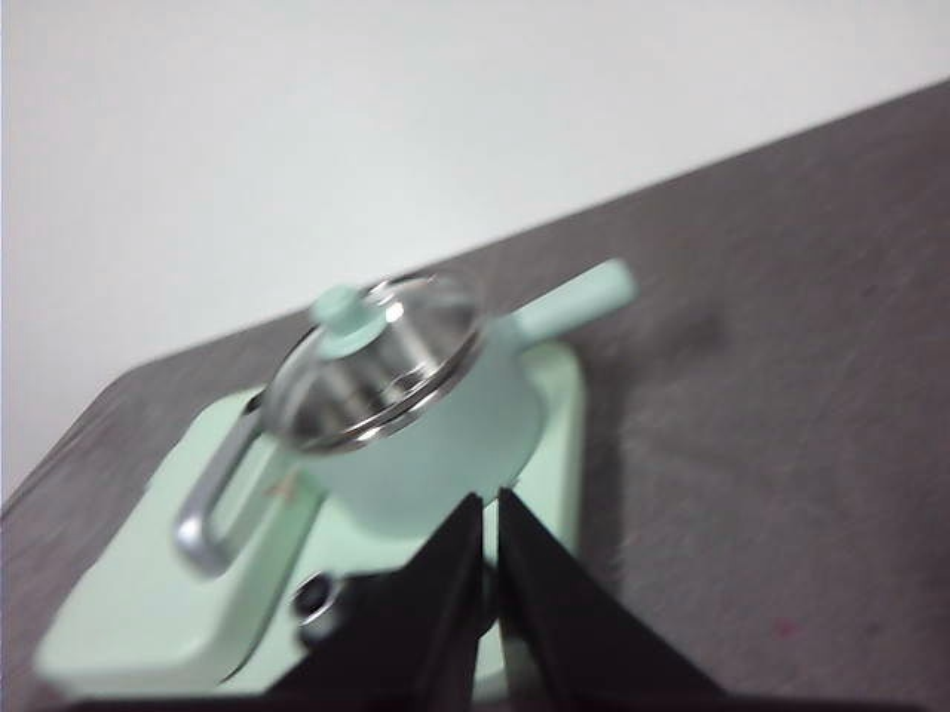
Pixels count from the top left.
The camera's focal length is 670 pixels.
closer to the fingers: the chrome handle located at (x=199, y=530) or the mint-green small steamer located at (x=431, y=439)
A. the mint-green small steamer
B. the chrome handle
-> A
